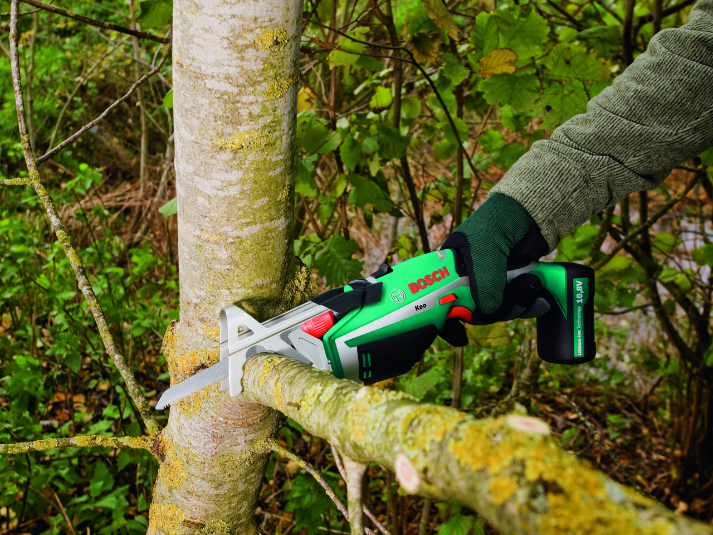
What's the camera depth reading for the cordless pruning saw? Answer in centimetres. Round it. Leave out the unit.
59
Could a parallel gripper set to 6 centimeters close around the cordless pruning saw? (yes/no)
No.
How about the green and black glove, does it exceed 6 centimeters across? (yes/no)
Yes.
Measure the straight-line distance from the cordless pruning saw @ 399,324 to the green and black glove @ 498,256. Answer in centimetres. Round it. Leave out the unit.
14
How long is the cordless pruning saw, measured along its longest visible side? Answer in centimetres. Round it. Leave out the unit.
44
